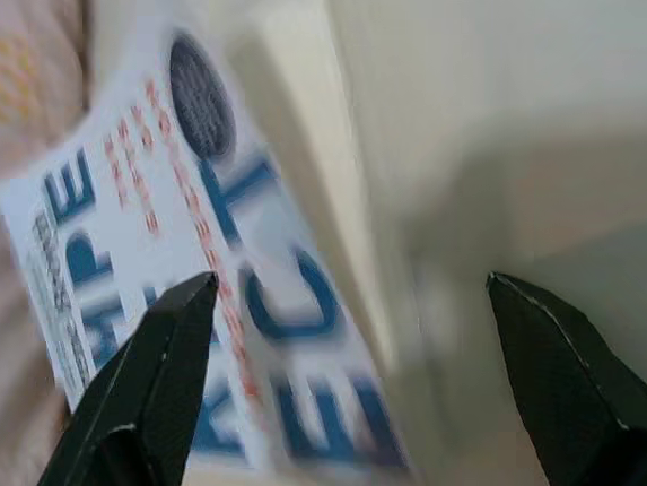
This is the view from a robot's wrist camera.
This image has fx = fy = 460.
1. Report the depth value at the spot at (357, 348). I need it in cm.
10.8
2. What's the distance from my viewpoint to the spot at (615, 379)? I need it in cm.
7.3
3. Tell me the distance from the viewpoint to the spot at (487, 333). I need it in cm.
10.4
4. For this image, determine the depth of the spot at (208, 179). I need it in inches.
4.9
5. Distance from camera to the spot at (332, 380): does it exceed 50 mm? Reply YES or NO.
YES
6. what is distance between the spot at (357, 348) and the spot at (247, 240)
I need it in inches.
1.6
